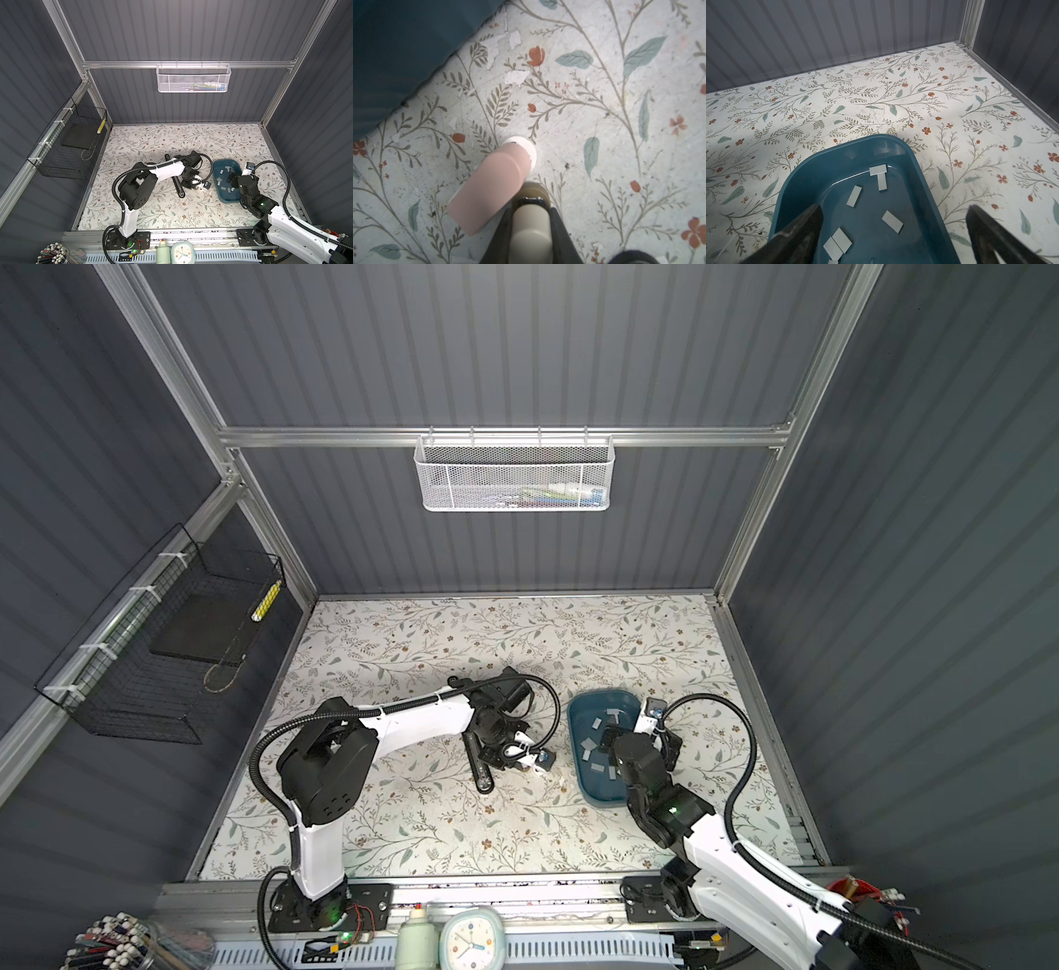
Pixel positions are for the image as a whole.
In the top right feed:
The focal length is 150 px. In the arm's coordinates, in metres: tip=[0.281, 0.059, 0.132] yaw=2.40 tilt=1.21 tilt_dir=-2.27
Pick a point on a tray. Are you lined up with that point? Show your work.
Tray: at (840, 164)
Spot straight below the gripper: (903, 241)
Gap right in the picture ≈ -0.088 m
Gap up in the picture ≈ 0.085 m
Picture right, in the arm's axes = (cos(yaw), sin(yaw)) = (cos(2.40), sin(2.40)) = (-0.737, 0.675)
Picture up, in the arm's axes = (-sin(yaw), cos(yaw)) = (-0.675, -0.737)
Move = gap right · picture right + gap up · picture up = -0.088 · (-0.737, 0.675) + 0.085 · (-0.675, -0.737) = (0.007, -0.122) m
Goal = tip + move = (0.281, 0.059) + (0.007, -0.122) = (0.288, -0.063) m
Distance to move = √(0.007² + (-0.122)²) = 0.122 m
Lined up (within 0.02 m)? 0.122 ≥ 0.02, so no
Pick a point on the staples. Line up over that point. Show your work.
Staples: at (892, 221)
Spot straight below the gripper: (903, 241)
Gap right in the picture ≈ -0.013 m
Gap up in the picture ≈ 0.020 m
Picture right, in the arm's axes = (cos(yaw), sin(yaw)) = (cos(2.40), sin(2.40)) = (-0.737, 0.675)
Picture up, in the arm's axes = (-sin(yaw), cos(yaw)) = (-0.675, -0.737)
Move = gap right · picture right + gap up · picture up = -0.013 · (-0.737, 0.675) + 0.020 · (-0.675, -0.737) = (-0.004, -0.024) m
Goal = tip + move = (0.281, 0.059) + (-0.004, -0.024) = (0.277, 0.035) m
Distance to move = √((-0.004)² + (-0.024)²) = 0.024 m
Lined up to begin with (within 0.02 m)? 0.024 ≥ 0.02, so no
